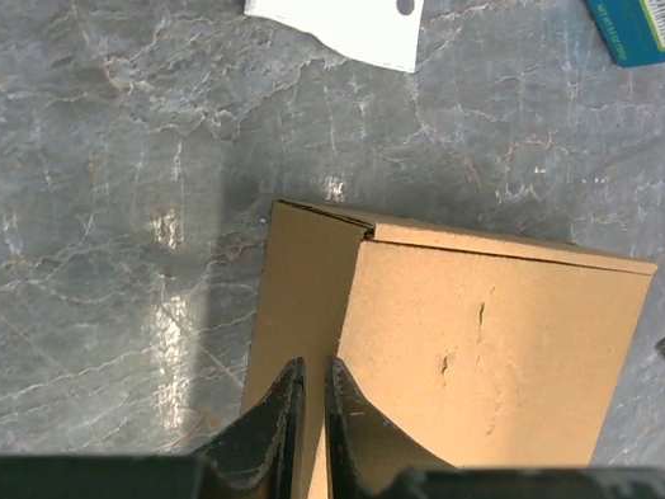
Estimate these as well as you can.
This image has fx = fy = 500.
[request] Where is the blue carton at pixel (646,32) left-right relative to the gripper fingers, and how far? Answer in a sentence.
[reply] The horizontal offset in the image from the tool tip to the blue carton is 16.4 centimetres right.
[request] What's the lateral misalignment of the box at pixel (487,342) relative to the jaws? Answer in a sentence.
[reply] I need to move sideways to line up with the box at pixel (487,342), and the move is 6.7 centimetres right.
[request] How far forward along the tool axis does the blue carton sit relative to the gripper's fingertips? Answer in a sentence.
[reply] Moving straight along its axis, the tool tip reaches the level of the blue carton after 17.6 centimetres.
